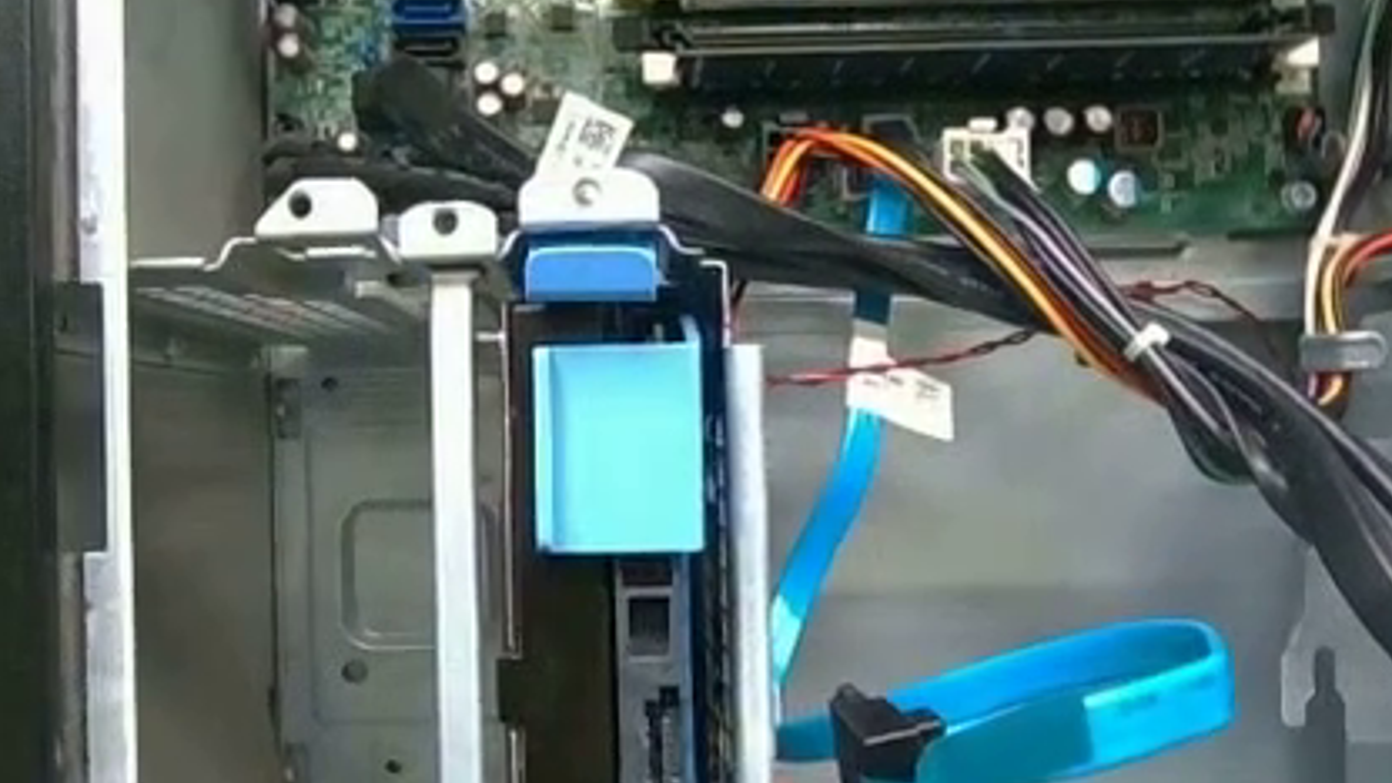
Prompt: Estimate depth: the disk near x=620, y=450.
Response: Its depth is about 166 millimeters.

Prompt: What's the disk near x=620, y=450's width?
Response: I'd say 21 millimeters.

